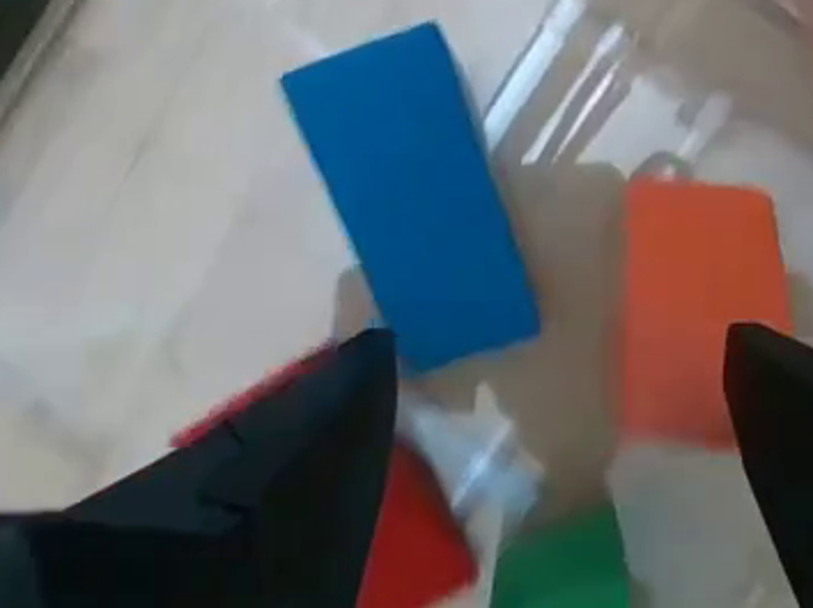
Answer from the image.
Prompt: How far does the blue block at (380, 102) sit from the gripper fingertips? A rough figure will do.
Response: about 6 centimetres

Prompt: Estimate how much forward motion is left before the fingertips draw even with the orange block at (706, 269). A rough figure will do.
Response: about 4 centimetres

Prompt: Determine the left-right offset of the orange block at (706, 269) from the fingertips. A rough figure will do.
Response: 3 centimetres right

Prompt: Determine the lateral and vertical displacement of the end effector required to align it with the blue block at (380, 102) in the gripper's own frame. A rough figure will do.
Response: 3 centimetres left, 3 centimetres up

